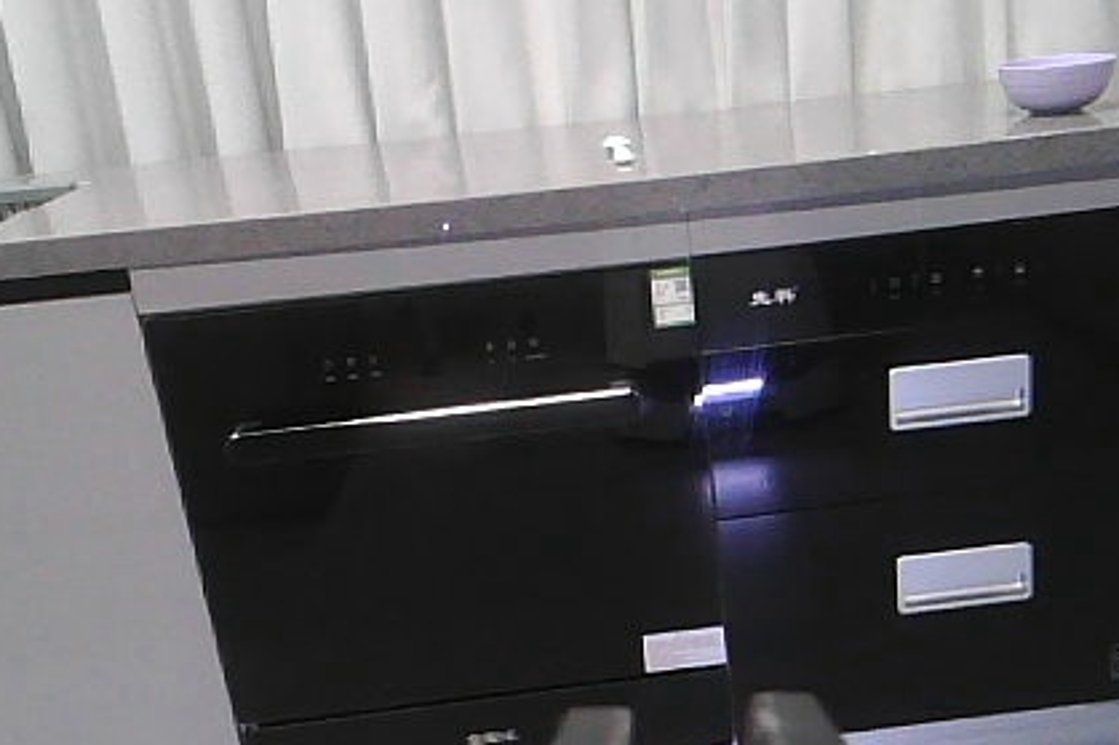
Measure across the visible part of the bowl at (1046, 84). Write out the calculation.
Real span ≈ 11.4 cm
Opposite edges: (1002, 84), (1106, 84)
Span in pixels = 1106 - 1002 = 104 px
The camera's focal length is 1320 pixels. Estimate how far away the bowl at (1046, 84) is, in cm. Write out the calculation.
Distance from the camera = focal length · real span / span in pixels = 1320 · 11.4 / 104 = 144.7 cm
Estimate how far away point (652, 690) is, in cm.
162.2
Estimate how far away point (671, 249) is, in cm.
143.3
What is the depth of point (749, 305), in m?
1.462
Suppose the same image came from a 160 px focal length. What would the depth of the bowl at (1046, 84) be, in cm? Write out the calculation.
Distance from the camera = focal length · real span / span in pixels = 160 · 11.4 / 104 = 17.5 cm
